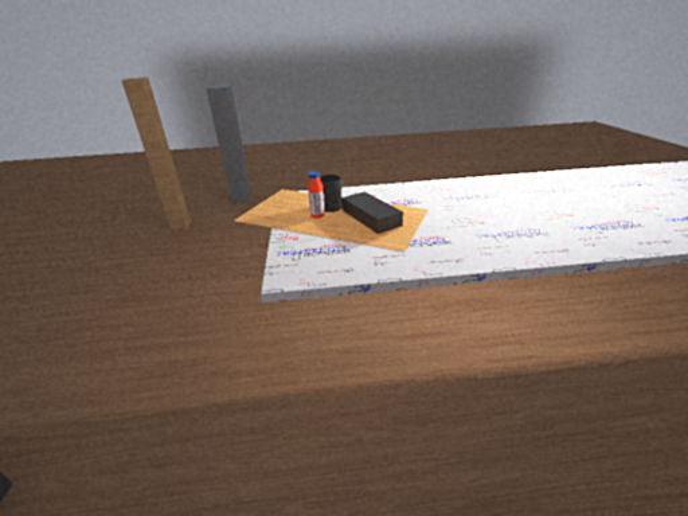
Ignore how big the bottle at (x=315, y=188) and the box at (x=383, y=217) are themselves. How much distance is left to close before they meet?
61 mm
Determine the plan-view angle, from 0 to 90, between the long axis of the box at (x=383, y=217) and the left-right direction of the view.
59 deg
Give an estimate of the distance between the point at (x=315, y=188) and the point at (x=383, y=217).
228 mm
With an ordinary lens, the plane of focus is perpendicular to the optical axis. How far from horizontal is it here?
58 deg
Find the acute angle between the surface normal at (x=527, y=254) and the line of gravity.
0 deg
